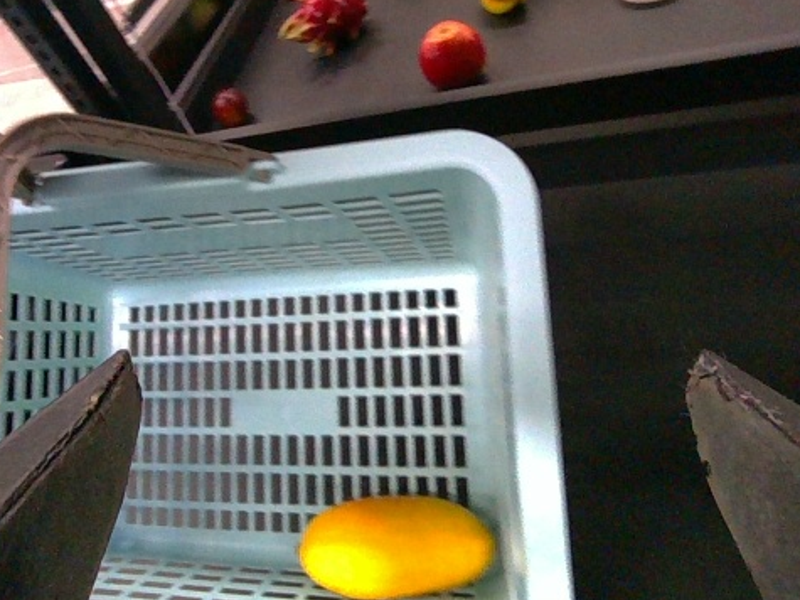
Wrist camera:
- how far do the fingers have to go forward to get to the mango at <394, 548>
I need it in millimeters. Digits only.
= 166
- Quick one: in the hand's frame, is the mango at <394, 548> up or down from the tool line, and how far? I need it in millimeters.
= down by 295
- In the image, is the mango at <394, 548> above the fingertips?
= no
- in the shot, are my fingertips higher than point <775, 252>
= no
